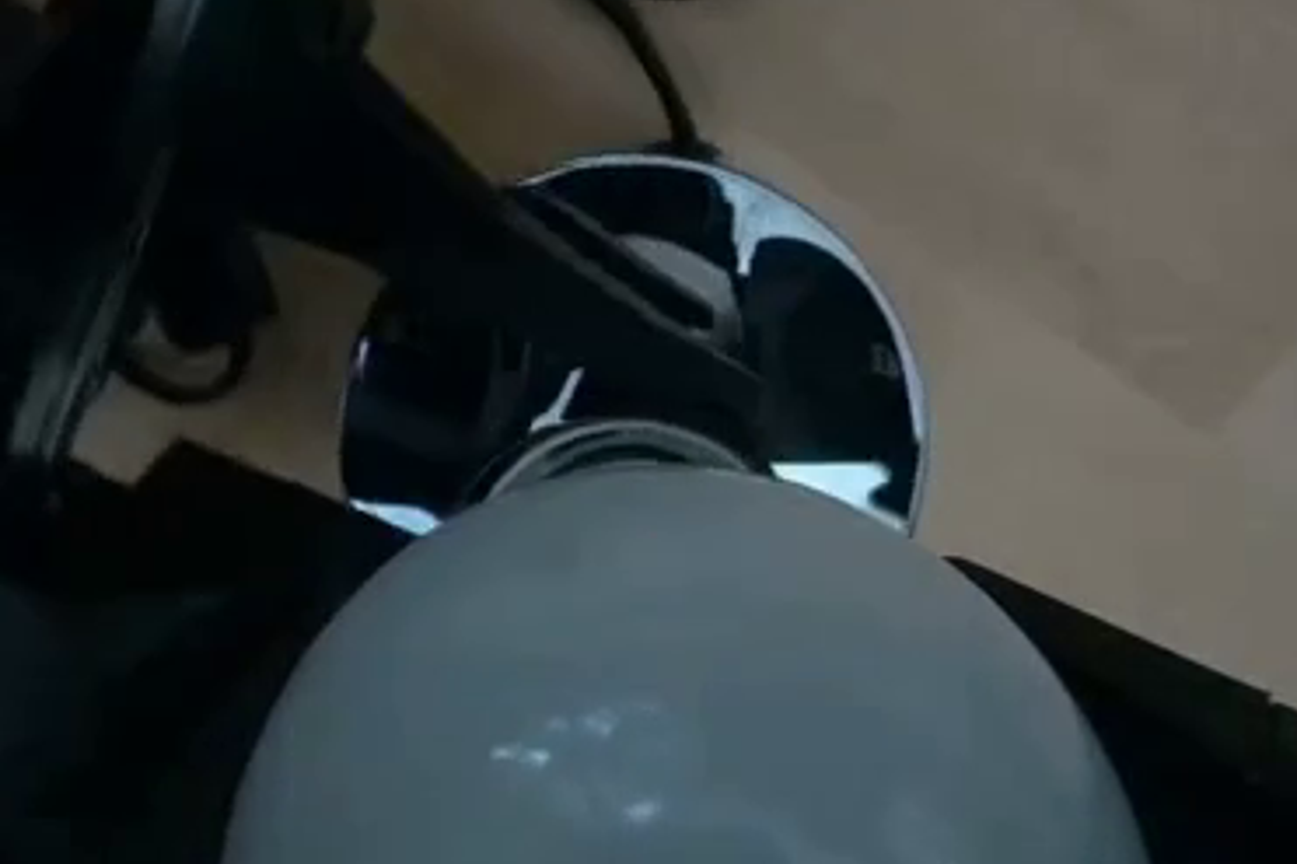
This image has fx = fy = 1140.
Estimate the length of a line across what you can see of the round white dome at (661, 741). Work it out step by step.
True size ≈ 5.2 cm
Edges: (263, 741), (1092, 741)
Size in the image = 1092 - 263 = 829 px
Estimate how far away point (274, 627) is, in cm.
8.6
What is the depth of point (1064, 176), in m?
0.21
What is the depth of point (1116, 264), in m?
0.21
